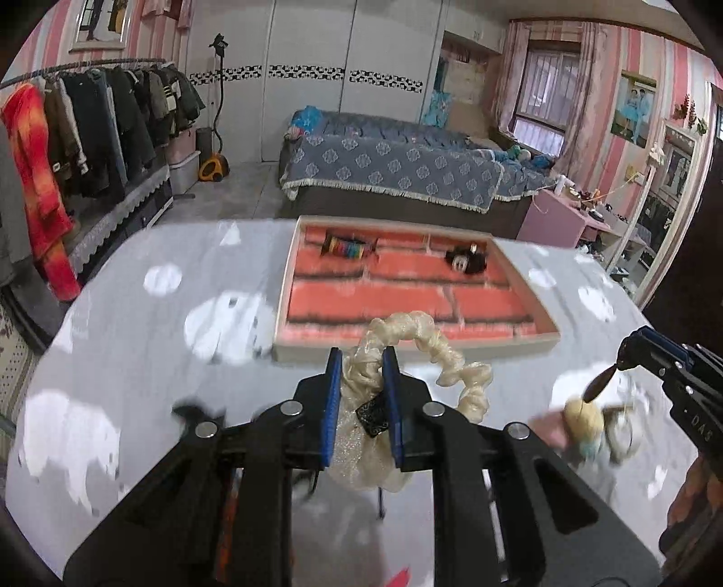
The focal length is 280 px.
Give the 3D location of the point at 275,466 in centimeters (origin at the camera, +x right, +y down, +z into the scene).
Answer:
(-1.9, 4.0, 5.1)

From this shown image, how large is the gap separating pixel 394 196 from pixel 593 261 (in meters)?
1.21

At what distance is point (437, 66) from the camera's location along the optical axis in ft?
8.63

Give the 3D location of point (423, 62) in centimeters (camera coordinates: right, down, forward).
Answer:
(76.3, -276.5, 253.4)

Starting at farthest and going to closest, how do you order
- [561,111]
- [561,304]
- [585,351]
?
1. [561,111]
2. [561,304]
3. [585,351]

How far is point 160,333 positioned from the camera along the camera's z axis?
24.5cm

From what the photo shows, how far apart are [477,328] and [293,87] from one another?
3406mm

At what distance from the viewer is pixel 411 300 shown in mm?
347

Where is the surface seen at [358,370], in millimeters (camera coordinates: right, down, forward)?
(-1, 35, 117)

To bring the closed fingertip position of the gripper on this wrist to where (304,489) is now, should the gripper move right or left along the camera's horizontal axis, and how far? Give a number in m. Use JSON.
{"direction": "left", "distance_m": 0.042}

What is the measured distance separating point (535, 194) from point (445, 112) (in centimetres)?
207.9

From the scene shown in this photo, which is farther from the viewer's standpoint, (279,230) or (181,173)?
(181,173)

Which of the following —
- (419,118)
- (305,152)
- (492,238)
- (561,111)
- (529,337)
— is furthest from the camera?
(419,118)

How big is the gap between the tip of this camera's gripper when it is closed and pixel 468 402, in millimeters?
55

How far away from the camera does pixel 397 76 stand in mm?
2651

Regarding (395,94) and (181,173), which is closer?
(181,173)

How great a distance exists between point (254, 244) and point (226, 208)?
80.70 inches

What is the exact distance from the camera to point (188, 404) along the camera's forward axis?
0.16 m

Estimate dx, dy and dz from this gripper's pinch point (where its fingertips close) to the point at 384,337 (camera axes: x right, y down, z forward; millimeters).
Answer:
(11, -13, -6)

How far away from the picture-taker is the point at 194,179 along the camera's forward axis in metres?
2.45

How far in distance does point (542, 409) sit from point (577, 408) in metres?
0.04

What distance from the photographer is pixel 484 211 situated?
1.74 metres

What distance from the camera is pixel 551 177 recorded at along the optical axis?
6.456ft

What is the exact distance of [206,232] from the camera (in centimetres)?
40.4

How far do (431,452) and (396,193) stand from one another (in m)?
1.63

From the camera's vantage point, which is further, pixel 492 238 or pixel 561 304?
pixel 492 238

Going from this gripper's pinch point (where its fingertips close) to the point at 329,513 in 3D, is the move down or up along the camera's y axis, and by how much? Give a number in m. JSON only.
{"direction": "down", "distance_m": 0.129}
